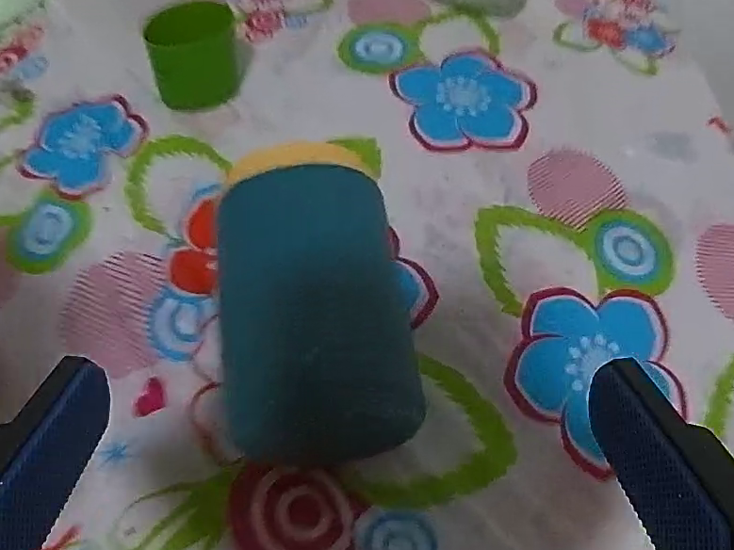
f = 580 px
> the small green plastic cup, width
Tell me briefly.
49 mm, roughly.
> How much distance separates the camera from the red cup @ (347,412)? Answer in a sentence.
There isn't a red cup in this view.
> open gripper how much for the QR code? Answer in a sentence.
I can't find the QR code in this picture.
